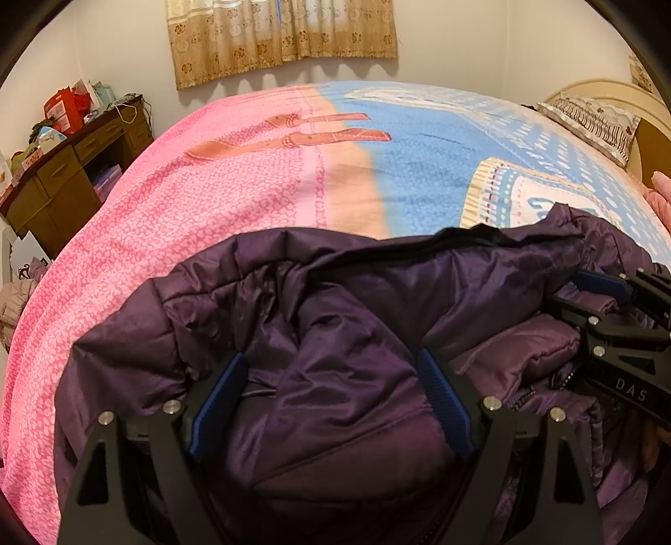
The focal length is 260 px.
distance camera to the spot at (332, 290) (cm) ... 12.8
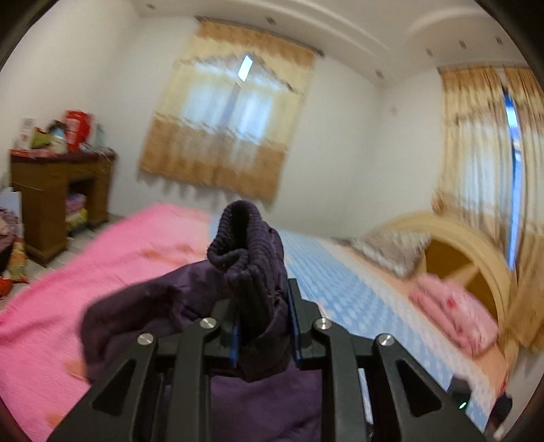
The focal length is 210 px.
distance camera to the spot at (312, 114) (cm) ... 201.3
